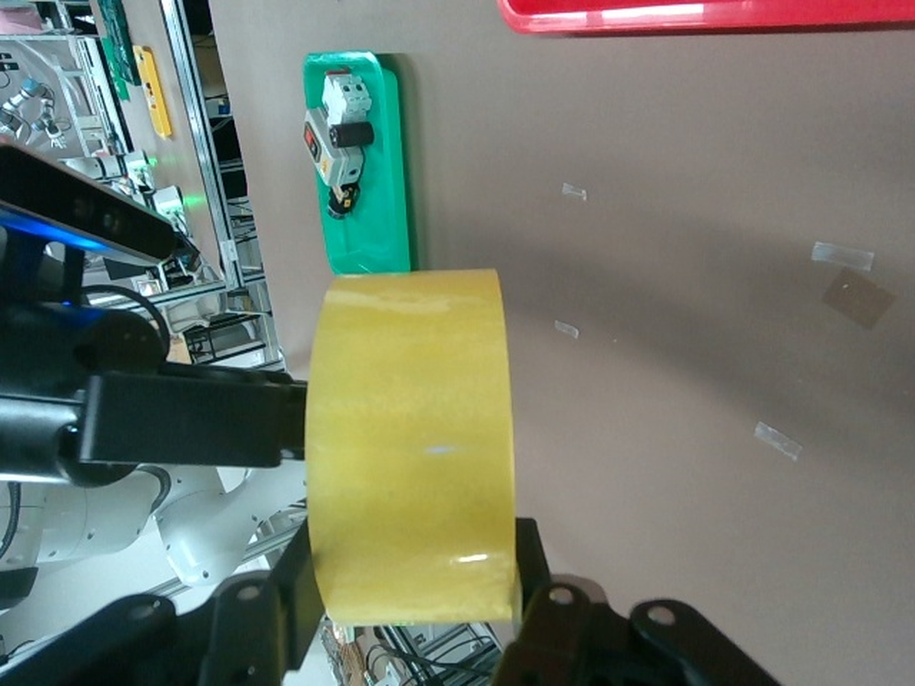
The longest measurement of the tape at (408, 422) is around 0.095 metres.
Width-wise, the tape at (408, 422) comes in at 0.049 metres.
Of the green tray and the tape at (408, 422), the camera is farther from the green tray.
